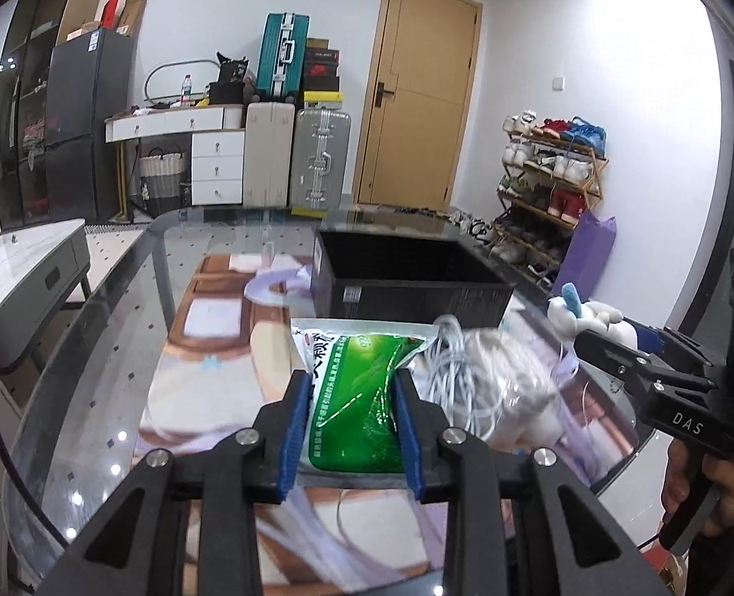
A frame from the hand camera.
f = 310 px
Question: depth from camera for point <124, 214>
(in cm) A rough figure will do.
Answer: 163 centimeters

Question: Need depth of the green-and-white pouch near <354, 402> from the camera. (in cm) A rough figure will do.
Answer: 11 centimeters

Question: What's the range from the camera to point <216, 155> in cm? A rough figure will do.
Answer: 159 centimeters

